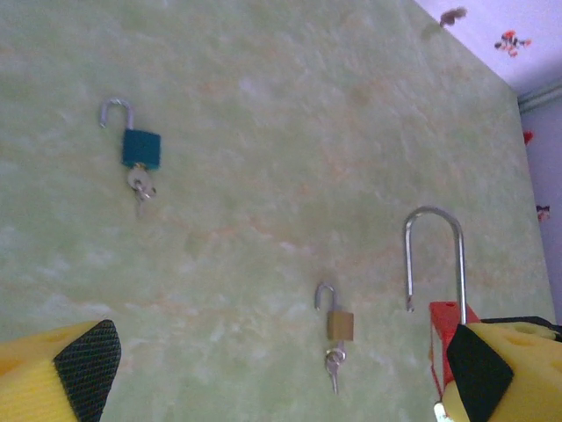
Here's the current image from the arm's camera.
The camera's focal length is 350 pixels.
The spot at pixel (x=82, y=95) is 0.0 inches above the work surface.
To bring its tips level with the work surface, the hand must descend 6.3 inches.
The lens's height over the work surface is 9.6 inches.
